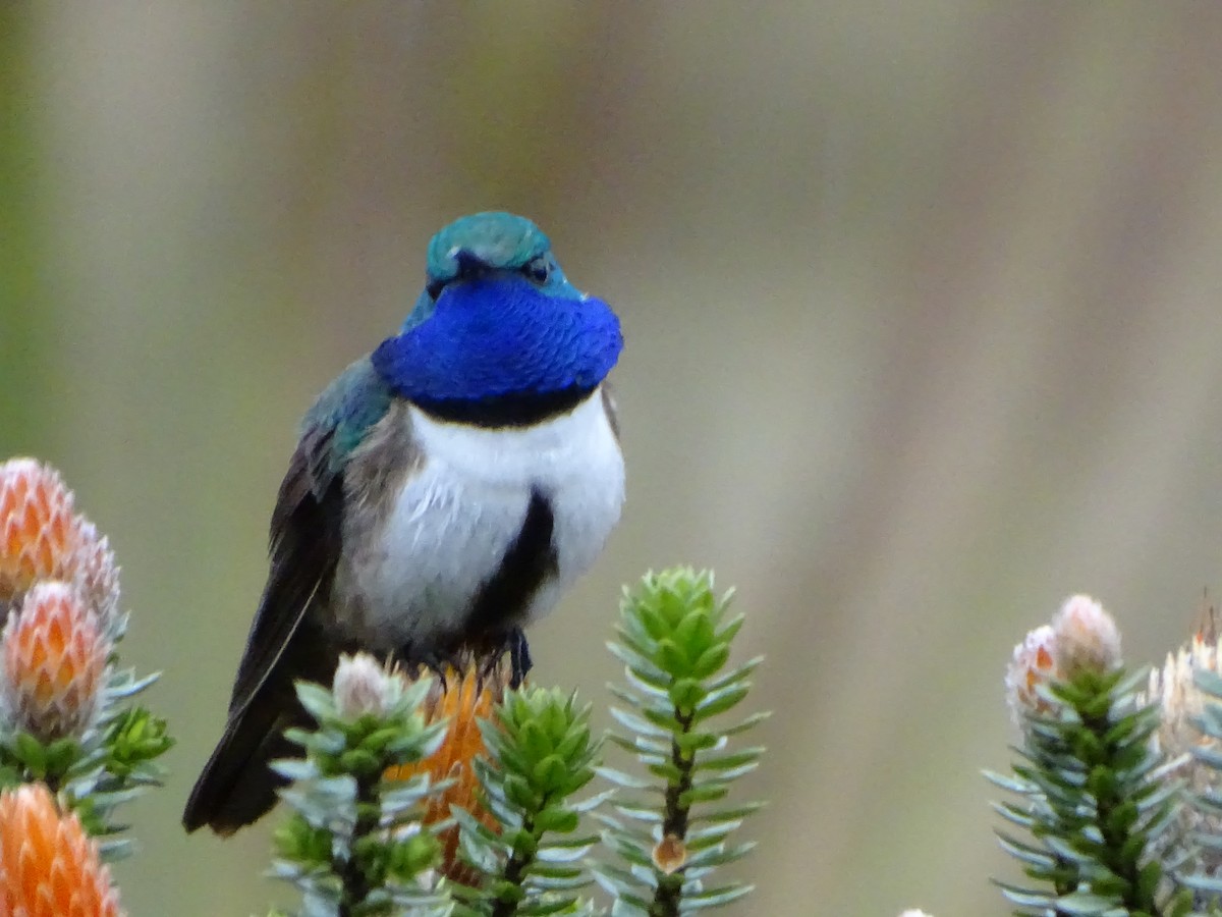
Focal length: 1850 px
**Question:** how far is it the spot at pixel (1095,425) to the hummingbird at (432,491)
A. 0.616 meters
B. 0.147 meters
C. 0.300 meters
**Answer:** B

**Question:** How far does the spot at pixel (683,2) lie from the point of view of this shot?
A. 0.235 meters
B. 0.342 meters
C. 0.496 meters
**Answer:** B

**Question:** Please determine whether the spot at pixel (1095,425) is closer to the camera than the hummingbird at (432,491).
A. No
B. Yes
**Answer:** A

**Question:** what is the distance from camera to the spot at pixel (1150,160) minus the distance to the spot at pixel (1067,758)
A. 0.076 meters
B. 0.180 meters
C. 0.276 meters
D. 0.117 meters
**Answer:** B

